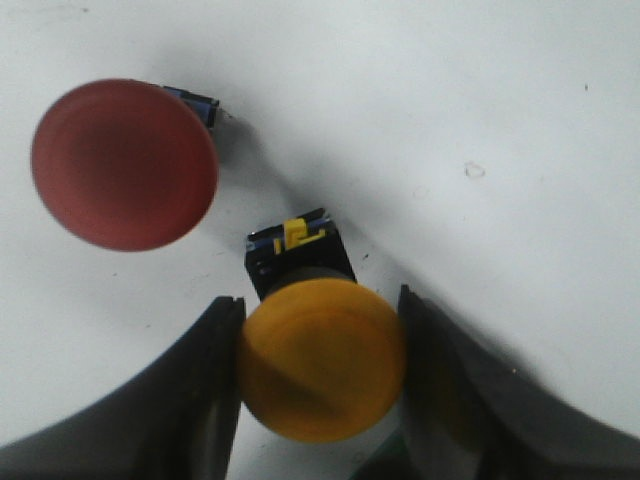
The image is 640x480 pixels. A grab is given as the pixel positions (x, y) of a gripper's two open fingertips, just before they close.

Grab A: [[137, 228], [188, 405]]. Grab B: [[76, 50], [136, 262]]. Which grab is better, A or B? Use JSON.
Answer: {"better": "B", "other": "finger_hits_object"}

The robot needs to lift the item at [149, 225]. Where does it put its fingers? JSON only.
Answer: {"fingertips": [[76, 52], [211, 247]]}

